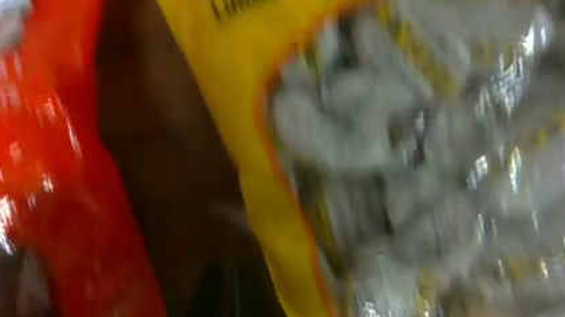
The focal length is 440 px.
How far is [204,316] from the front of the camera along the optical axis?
6.7 cm

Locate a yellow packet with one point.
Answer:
(445, 94)

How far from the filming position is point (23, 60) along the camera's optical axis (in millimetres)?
89

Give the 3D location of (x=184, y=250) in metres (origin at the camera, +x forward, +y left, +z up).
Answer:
(0.118, 0.027, -0.025)

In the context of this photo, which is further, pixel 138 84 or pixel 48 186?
pixel 138 84

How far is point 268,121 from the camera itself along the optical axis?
0.299 ft

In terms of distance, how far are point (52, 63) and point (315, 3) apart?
5.9 cm

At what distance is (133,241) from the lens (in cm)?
10.3

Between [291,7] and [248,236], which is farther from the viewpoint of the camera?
[248,236]

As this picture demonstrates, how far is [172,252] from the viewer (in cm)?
11.8

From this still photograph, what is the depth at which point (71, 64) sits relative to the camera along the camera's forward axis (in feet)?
0.30

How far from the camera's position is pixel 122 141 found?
0.11m

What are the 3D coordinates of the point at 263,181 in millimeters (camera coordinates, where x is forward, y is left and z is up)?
(97, 5, -5)

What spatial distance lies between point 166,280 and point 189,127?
1.69 inches

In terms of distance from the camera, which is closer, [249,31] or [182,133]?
[249,31]

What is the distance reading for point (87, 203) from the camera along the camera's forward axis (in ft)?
0.31
